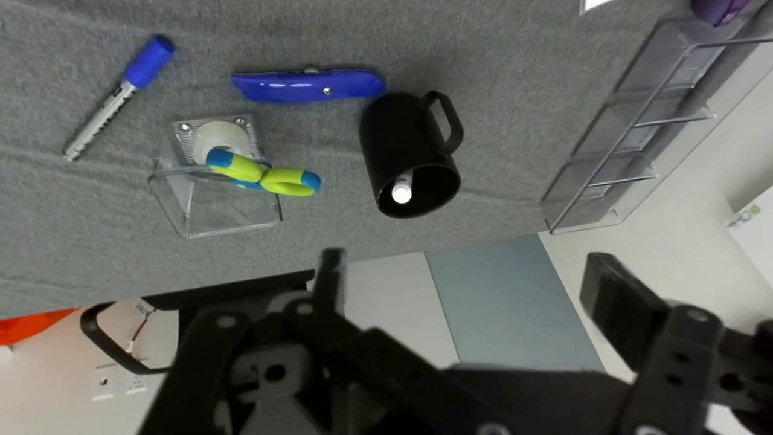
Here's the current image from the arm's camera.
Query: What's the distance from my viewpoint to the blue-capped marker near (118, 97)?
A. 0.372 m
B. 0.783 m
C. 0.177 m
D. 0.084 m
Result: A.
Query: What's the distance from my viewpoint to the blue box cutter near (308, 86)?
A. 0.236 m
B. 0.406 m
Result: B.
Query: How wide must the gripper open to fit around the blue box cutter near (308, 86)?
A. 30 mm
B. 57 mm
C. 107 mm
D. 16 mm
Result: A.
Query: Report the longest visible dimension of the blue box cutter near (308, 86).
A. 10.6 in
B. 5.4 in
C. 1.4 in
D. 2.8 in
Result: B.
